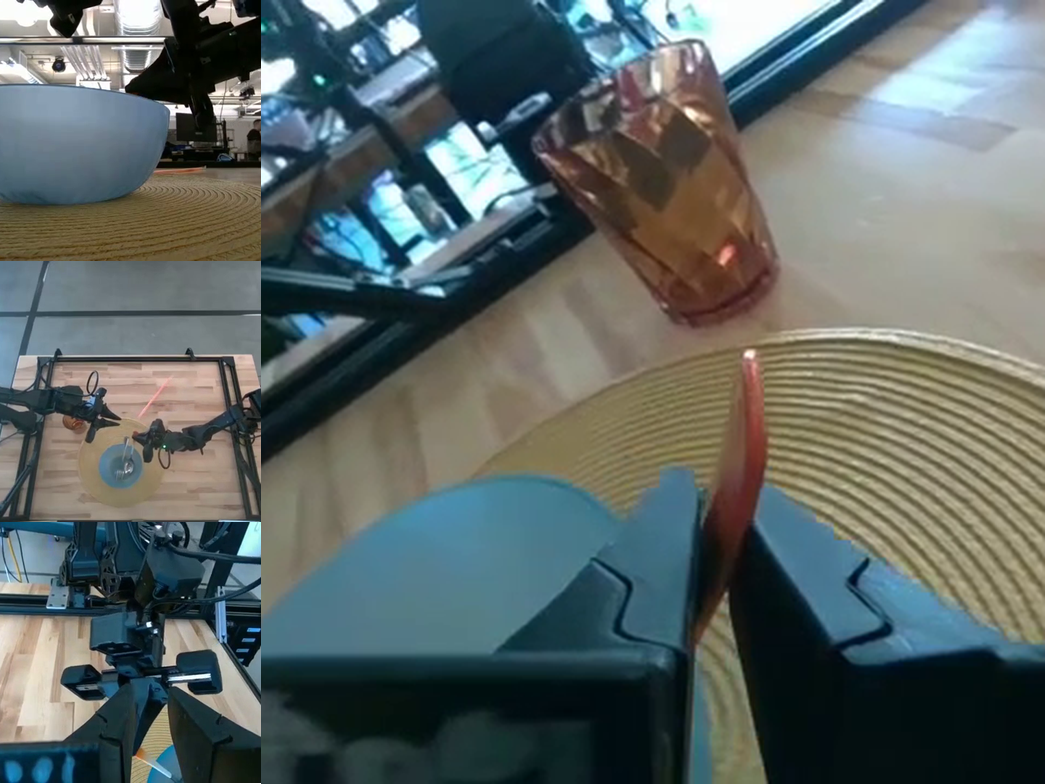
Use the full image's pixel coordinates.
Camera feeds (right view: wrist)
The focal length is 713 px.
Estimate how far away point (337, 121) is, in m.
1.376
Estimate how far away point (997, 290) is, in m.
0.277
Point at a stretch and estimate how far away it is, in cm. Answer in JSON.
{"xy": [728, 500], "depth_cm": 8.8}
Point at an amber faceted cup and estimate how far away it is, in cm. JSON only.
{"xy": [671, 186], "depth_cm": 30.4}
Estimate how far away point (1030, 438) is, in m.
0.220
